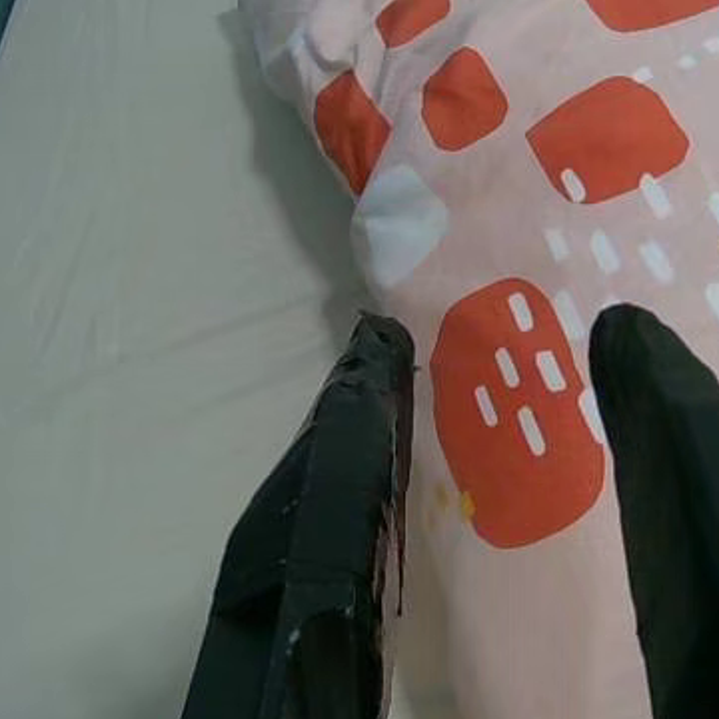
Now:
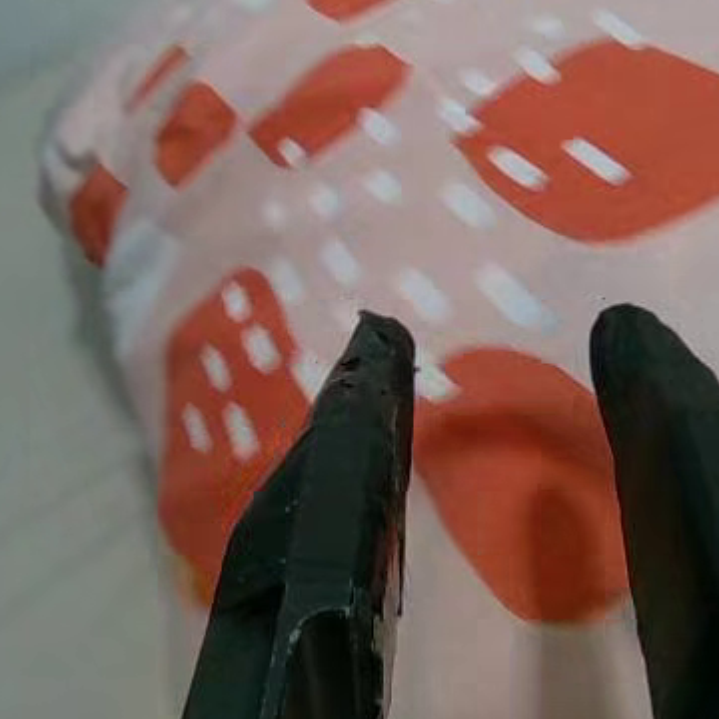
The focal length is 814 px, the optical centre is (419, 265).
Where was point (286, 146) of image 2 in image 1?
[568, 176]
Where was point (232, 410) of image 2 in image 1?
[525, 413]
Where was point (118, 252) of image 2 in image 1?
[378, 183]
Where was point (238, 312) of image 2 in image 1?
[524, 323]
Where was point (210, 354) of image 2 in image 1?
[497, 347]
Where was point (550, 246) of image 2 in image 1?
out of view
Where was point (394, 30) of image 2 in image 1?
[668, 76]
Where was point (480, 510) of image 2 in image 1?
hidden
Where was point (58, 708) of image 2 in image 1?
hidden
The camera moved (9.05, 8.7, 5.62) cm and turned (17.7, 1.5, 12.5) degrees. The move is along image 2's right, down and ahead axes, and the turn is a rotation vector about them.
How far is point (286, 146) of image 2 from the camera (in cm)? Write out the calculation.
In image 1: (568, 176)
Lens distortion: small
Corrected for the turn = (568, 176) rotated by (-17.7, -1.5, -12.5) degrees = (552, 399)
Disparity in x = 552 - 286 = 266 px
Pixels from centre = 552 - 419 = 133 px
Depth = (focal length * move right - pixels from centre * move ahead) / disparity = (814 * 9.05 - 133 * 5.62) / 266 = (7366.7 - 747.46) / 266 = 6619.24 / 266 = 24.9 cm
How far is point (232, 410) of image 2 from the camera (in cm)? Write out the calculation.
In image 1: (525, 413)
Lens distortion: small
Corrected for the turn = (525, 413) rotated by (-17.7, -1.5, -12.5) degrees = (576, 666)
Disparity in x = 576 - 232 = 344 px
Pixels from centre = 576 - 419 = 157 px
Depth = (focal length * move right - pixels from centre * move ahead) / disparity = (814 * 9.05 - 157 * 5.62) / 344 = (7366.7 - 882.34) / 344 = 6484.36 / 344 = 18.8 cm
